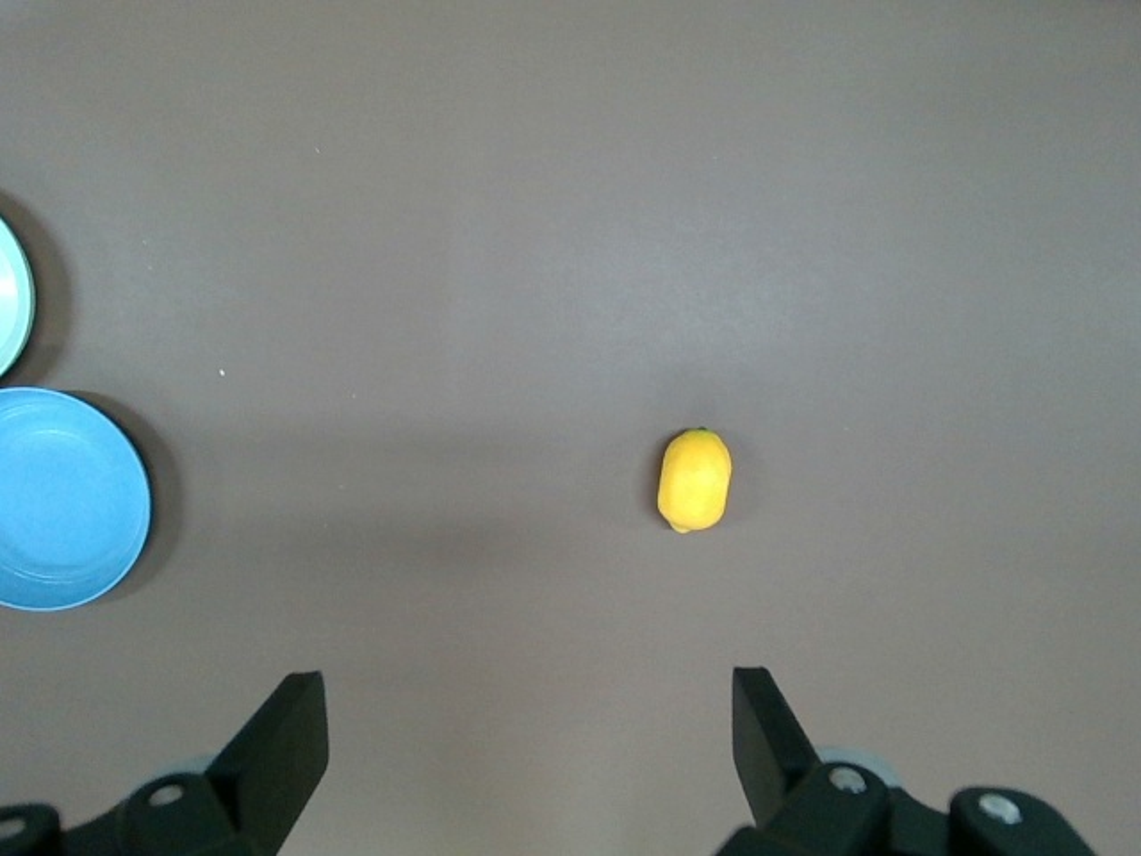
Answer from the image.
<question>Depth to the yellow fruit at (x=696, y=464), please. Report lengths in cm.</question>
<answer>56.9 cm or so.</answer>
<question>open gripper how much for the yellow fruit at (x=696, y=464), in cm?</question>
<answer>About 5.4 cm across.</answer>
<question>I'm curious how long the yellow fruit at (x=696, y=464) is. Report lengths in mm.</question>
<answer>87 mm or so.</answer>
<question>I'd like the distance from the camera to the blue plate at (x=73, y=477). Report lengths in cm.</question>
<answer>Somewhere near 60.7 cm.</answer>
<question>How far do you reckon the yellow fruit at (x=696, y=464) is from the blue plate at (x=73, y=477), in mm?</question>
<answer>Somewhere around 546 mm.</answer>
